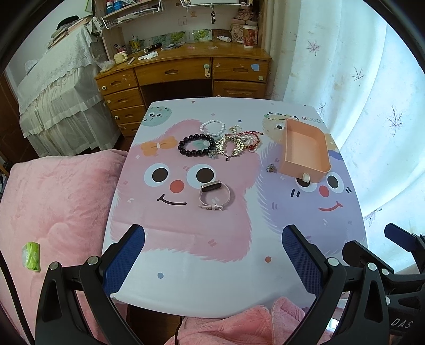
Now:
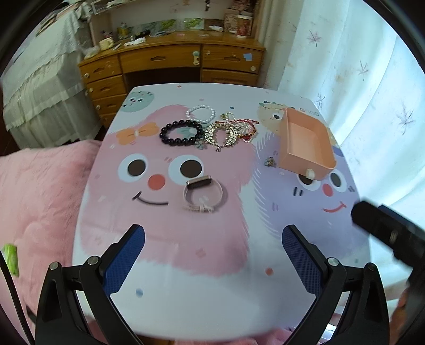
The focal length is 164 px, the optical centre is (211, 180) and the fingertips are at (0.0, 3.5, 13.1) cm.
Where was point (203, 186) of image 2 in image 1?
[214, 189]
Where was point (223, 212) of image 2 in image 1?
[231, 210]
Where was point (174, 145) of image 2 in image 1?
[191, 156]
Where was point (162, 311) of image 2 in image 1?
[178, 291]
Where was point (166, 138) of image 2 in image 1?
[184, 150]
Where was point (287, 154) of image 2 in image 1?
[284, 161]
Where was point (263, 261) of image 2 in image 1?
[264, 250]
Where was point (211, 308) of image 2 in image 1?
[219, 288]
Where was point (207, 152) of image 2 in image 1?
[218, 161]
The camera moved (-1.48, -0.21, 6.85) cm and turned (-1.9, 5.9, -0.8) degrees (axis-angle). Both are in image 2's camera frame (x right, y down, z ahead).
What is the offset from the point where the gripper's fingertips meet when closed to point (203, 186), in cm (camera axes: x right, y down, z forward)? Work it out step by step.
Match in image 1: (214, 189)
Lens distortion: small
Corrected for the turn = (214, 189) rotated by (1.9, -5.9, 0.8) degrees = (197, 183)
Parallax in x = 197 - 203 = -6 px, too small to triangulate
Depth by eye ~ 29.5 cm
Right of the camera ~ -1.6 cm
Down from the camera ~ 1.1 cm
Offset = (right, down, depth) - fingertips = (-1.6, 1.1, 29.5) - (0.0, 3.5, 13.1) = (-1.6, -2.4, 16.4) cm
Between the fingers? no
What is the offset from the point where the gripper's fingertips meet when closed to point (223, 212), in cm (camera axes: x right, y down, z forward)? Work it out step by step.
Match in image 1: (231, 210)
Lens distortion: small
Corrected for the turn = (231, 210) rotated by (1.9, -5.9, 0.8) degrees = (214, 204)
Parallax in x = 214 - 223 = -9 px, too small to triangulate
Depth by eye ~ 27.4 cm
Right of the camera ~ 2.0 cm
Down from the camera ~ 5.5 cm
Offset = (right, down, depth) - fingertips = (2.0, 5.5, 27.4) - (0.0, 3.5, 13.1) = (2.0, 2.0, 14.3) cm
Between the fingers? no
